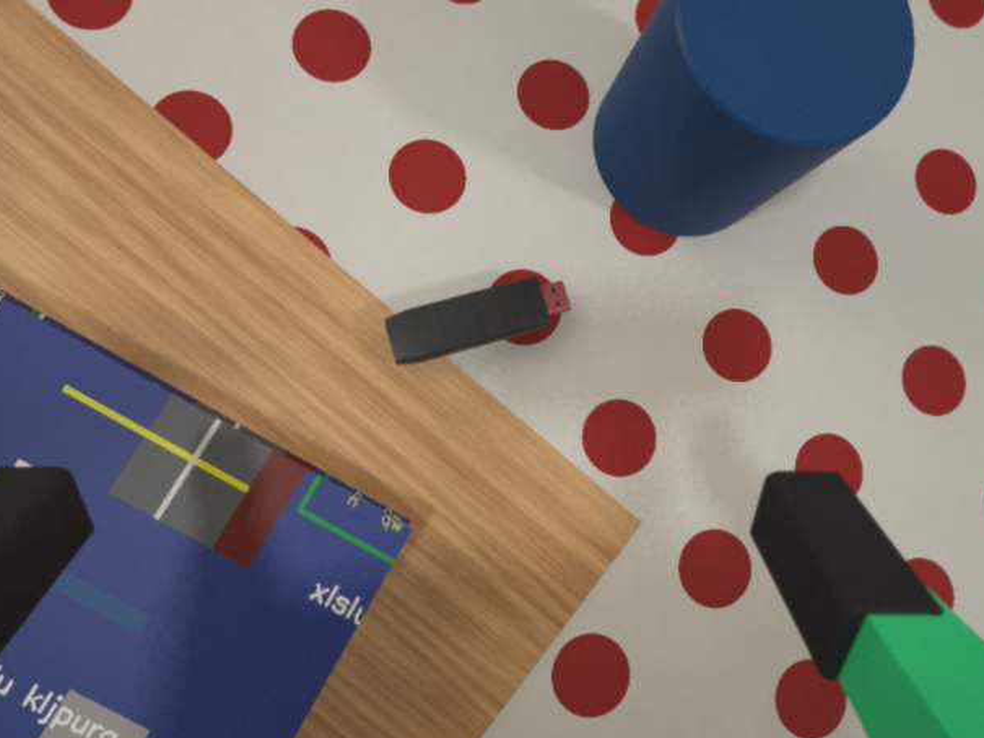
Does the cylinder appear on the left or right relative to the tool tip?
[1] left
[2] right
2
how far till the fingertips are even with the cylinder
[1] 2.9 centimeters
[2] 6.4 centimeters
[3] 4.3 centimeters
2
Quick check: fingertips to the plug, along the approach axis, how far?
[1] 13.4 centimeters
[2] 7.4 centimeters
2
